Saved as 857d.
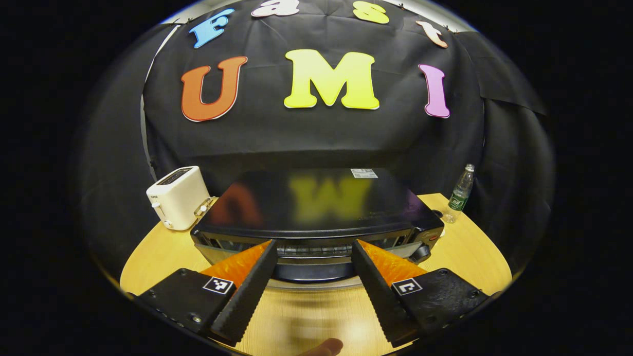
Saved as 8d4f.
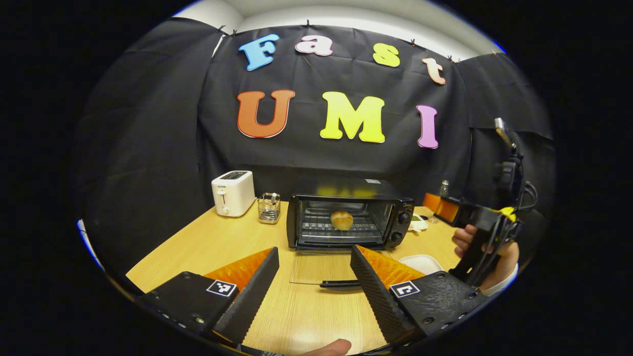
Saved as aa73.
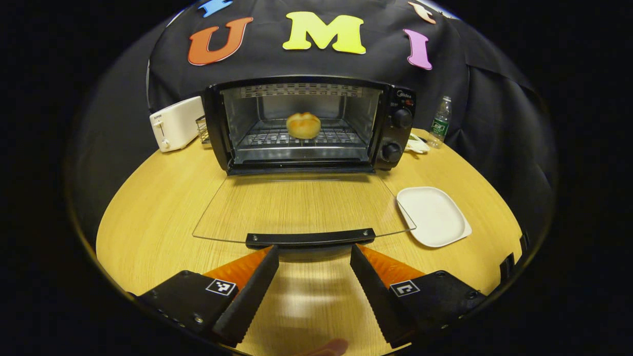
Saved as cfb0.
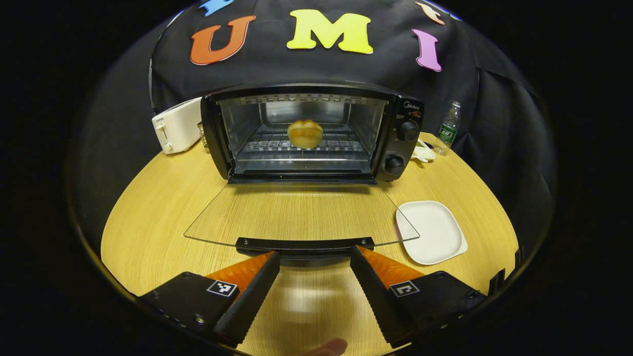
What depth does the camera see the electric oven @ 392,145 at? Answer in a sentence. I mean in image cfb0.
From the look of it, the electric oven @ 392,145 is 0.227 m from the camera.

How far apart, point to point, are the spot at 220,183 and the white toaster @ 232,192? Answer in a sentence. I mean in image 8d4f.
A straight line from the spot at 220,183 to the white toaster @ 232,192 would be 0.058 m long.

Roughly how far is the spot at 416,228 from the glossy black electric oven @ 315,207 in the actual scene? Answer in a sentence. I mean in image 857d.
Taking depth into account, the spot at 416,228 and the glossy black electric oven @ 315,207 are 0.124 m apart.

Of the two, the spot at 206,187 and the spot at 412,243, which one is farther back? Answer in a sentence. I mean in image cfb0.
As for the spot at 206,187 and the spot at 412,243, the farther away is the spot at 206,187.

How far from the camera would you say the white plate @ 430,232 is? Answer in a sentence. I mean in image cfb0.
In camera coordinates, the white plate @ 430,232 has a depth of 0.200 m.

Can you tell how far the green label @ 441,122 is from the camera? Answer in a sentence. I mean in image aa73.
From where the picture was taken, the green label @ 441,122 is about 0.372 m away.

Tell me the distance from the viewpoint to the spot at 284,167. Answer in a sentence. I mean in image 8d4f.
The z-distance from the camera to the spot at 284,167 is 0.771 m.

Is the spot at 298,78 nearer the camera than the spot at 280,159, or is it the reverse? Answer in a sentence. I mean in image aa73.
Of the spot at 298,78 and the spot at 280,159, the shallower in depth is the spot at 298,78.

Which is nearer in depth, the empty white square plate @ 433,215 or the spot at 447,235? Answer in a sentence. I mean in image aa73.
Between the empty white square plate @ 433,215 and the spot at 447,235, the one that comes first in depth is the spot at 447,235.

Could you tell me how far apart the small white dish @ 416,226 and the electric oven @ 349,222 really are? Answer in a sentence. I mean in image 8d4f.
The real-world distance between the small white dish @ 416,226 and the electric oven @ 349,222 is approximately 0.294 m.

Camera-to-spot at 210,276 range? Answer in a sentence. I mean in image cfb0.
The spot at 210,276 is at a depth of 0.074 m.

